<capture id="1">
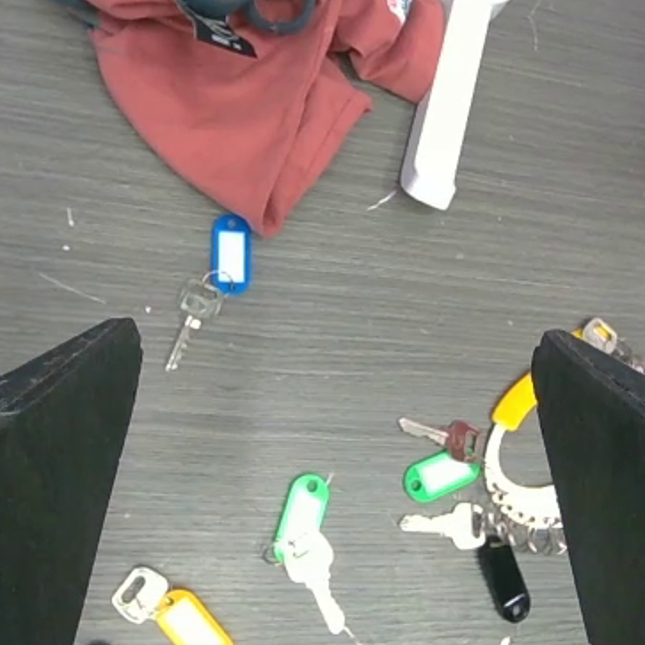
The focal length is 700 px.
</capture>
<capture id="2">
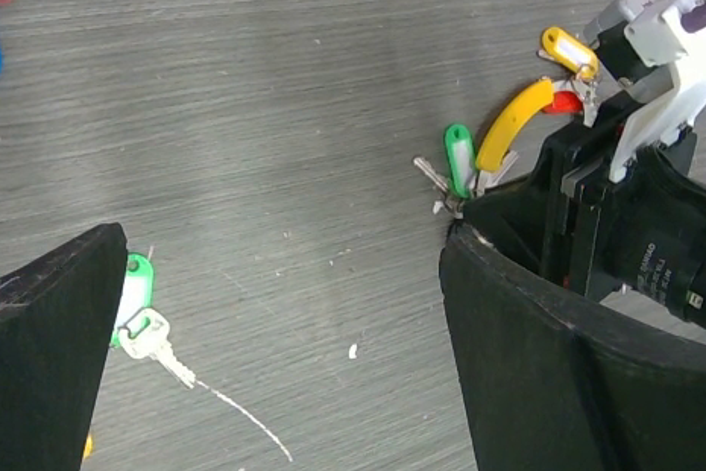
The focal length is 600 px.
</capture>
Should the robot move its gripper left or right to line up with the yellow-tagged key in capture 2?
right
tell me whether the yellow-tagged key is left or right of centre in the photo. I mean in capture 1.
left
